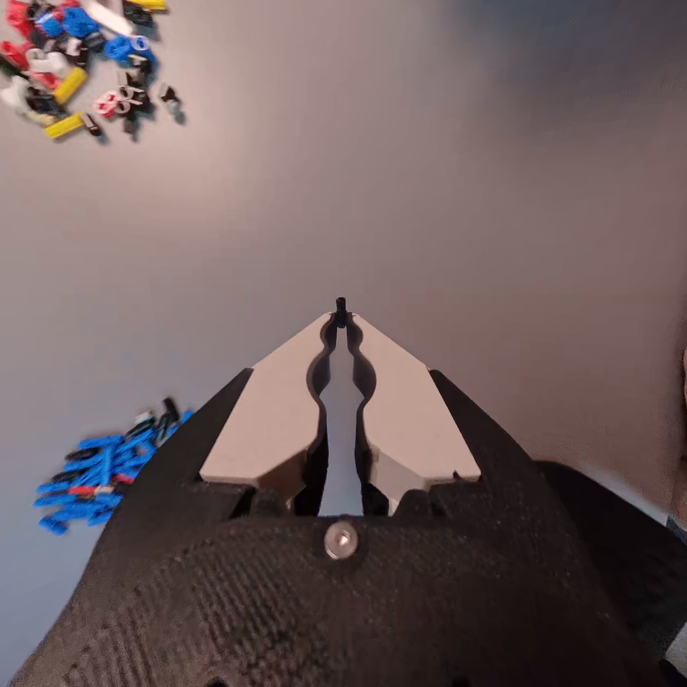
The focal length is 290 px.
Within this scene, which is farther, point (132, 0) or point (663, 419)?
point (663, 419)

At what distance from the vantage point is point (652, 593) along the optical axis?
0.209 meters

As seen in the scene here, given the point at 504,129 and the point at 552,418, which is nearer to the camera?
the point at 504,129

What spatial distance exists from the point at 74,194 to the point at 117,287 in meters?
0.058

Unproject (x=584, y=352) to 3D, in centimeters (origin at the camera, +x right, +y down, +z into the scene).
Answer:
(17.6, 0.7, 21.0)

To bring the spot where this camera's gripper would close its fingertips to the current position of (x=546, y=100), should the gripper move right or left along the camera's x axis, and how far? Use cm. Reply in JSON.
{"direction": "right", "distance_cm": 13.5}

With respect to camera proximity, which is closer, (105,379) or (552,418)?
(105,379)

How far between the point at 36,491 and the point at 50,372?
7.7 cm

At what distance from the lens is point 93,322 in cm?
17.7

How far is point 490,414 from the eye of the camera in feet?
0.681

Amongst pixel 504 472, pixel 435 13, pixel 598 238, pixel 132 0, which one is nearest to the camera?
pixel 504 472

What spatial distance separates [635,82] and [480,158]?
120 millimetres

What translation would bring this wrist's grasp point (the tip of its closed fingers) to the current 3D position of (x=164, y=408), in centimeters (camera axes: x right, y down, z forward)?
(-11.4, 5.6, 3.1)

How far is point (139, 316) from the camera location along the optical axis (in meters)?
0.179

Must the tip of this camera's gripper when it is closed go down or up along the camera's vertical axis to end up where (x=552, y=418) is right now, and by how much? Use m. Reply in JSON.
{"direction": "down", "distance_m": 0.069}

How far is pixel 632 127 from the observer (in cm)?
19.8

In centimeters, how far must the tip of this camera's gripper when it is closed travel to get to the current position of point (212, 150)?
13.2

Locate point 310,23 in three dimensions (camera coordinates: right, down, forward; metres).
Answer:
(-0.020, -0.194, 0.174)

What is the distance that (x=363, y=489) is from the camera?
0.661ft

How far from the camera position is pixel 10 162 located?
0.165m

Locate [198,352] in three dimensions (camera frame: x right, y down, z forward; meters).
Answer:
(-0.093, 0.006, 0.185)

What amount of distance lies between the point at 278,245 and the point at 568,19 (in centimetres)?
24.0

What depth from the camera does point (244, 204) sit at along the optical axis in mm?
180

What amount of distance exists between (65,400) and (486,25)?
13.99 inches

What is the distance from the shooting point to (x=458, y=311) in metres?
0.199

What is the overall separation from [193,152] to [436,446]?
0.208 meters

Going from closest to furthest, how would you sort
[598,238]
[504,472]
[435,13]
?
1. [504,472]
2. [435,13]
3. [598,238]
